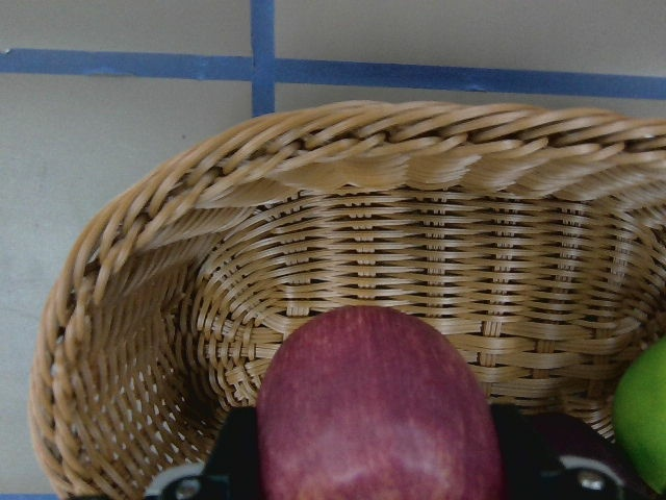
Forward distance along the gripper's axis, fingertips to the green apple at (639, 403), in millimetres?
56
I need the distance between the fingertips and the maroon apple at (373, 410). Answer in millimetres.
40
